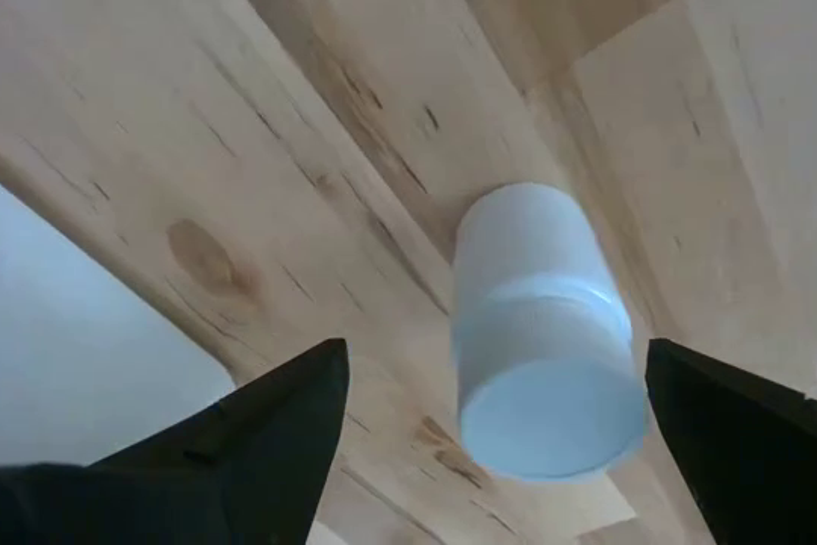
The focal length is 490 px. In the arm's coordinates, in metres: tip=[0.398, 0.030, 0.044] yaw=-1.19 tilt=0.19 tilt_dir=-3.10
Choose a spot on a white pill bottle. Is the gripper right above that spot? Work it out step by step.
White pill bottle: pixel (545, 333)
Spot straight below the gripper: (503, 357)
Error right in the image ≈ 0.006 m
Error up in the image ≈ 0.018 m
Image right, in the arm's axes = (cos(yaw), sin(yaw)) = (cos(-1.19), sin(-1.19)) = (0.372, -0.928)
Image up, in the arm's axes = (-sin(yaw), cos(yaw)) = (0.928, 0.372)
Move = error right * image right + error up * image up = 0.006 * (0.372, -0.928) + 0.018 * (0.928, 0.372) = (0.019, 0.001) m
New position = tip + move = (0.398, 0.030) + (0.019, 0.001) = (0.417, 0.031) m
Length of the move = sqrt(0.019^2 + 0.001^2) = 0.019 m
Lined up (within 0.02 m)? 0.019 < 0.02, so yes
